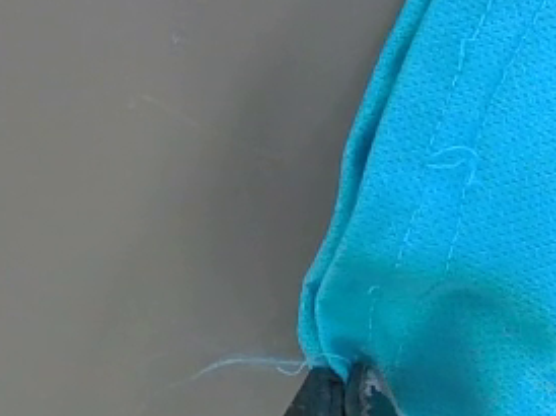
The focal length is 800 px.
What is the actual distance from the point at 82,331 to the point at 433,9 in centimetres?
8.7

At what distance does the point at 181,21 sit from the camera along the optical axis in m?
0.14

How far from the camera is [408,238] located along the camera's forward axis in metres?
0.14

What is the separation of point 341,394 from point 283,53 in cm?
6.0

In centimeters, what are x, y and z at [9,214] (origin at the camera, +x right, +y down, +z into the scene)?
(-4.9, 0.1, 15.1)

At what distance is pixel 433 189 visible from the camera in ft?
0.46

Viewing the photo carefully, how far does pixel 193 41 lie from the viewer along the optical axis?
14.3 cm

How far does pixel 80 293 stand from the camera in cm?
15.2

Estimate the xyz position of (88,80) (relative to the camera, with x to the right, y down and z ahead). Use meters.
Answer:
(-0.033, -0.022, 0.145)

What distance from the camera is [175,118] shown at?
0.14 m

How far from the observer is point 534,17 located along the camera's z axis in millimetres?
135

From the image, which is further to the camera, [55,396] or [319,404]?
[55,396]

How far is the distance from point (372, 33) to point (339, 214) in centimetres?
3.2

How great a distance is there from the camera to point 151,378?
0.15 meters

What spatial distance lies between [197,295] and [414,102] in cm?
5.3

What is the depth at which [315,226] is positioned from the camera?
145 mm

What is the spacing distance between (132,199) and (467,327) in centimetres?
6.6

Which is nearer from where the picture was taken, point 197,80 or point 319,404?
point 319,404

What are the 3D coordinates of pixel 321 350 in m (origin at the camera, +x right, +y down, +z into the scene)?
(0.008, 0.026, 0.145)

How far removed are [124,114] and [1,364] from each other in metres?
0.06
